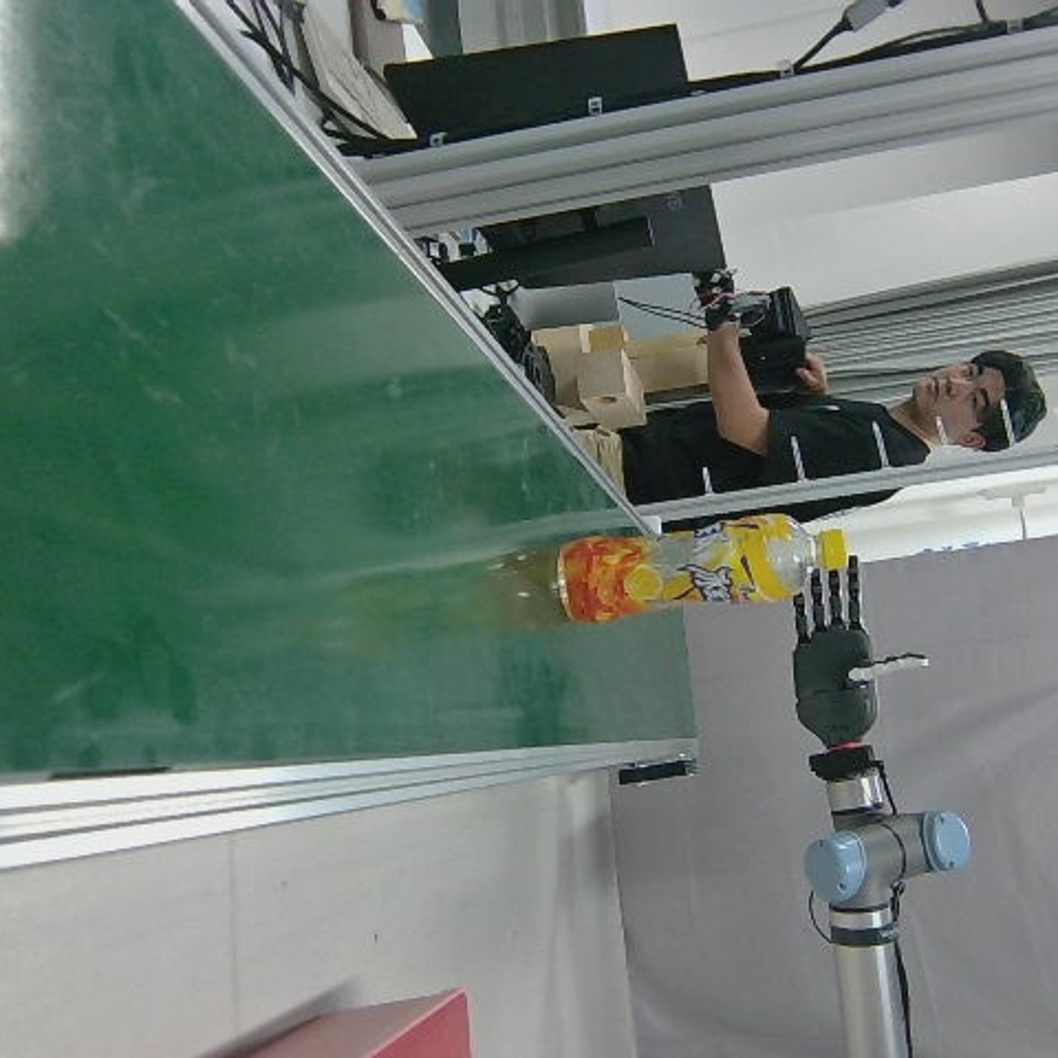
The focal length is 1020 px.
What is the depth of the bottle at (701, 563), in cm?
82.5
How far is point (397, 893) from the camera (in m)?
0.879
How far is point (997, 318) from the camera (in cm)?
281.4
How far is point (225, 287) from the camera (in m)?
0.333
